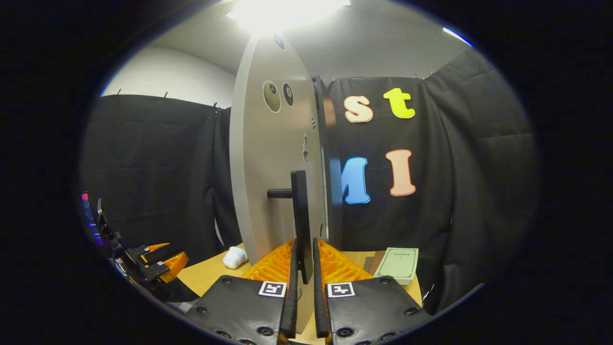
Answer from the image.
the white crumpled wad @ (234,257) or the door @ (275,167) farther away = white crumpled wad
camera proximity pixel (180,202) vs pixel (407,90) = pixel (407,90)
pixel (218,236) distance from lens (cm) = 91.6
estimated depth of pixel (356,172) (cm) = 81.1
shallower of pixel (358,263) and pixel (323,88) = pixel (323,88)
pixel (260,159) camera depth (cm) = 11.9
